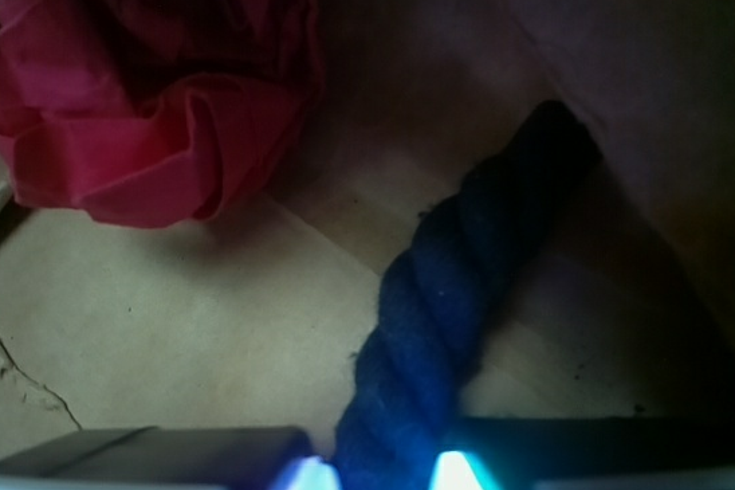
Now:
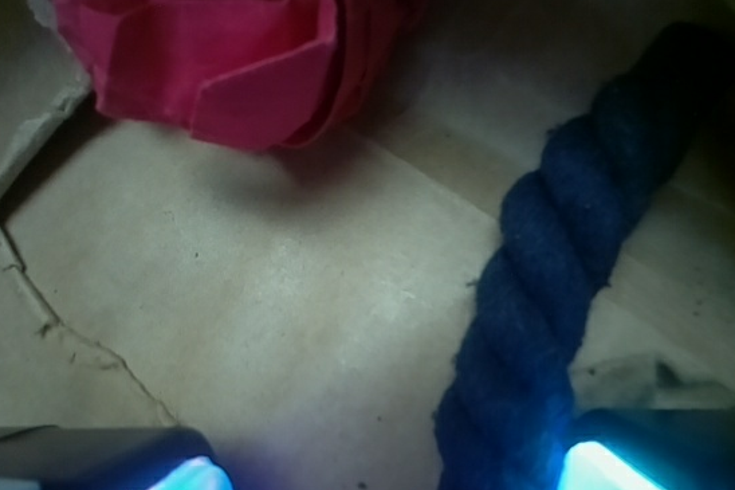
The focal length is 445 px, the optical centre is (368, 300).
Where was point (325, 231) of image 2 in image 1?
[239, 291]
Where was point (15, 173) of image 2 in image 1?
out of view
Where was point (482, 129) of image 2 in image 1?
[384, 197]
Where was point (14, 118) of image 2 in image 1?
out of view
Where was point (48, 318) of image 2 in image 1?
[5, 362]
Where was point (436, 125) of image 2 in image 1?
[343, 193]
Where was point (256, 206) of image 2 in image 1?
[181, 266]
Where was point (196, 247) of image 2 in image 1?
[128, 303]
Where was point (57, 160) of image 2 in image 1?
[17, 219]
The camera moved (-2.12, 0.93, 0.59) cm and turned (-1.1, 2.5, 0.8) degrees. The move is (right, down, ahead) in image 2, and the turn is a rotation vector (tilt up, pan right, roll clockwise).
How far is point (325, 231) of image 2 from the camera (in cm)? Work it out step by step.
Same point in image 1: (239, 291)
Lens distortion: small
Without the rotation = (239, 291) rotated by (1.1, -2.5, -0.8) degrees = (217, 284)
Parallax in x = 217 - 325 = -108 px
Pixels from centre = 217 - 368 = -151 px
Depth = (focal length * move right - pixels from centre * move ahead) / parallax = (445 * (-2.12) - (-151) * 0.59) / (-108) = (-943.4 - (-89.09)) / (-108) = -854.31 / (-108) = 7.9 cm
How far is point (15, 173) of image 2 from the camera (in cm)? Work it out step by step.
Same point in image 1: out of view, so can't triangulate
Depth ~ 8.5 cm
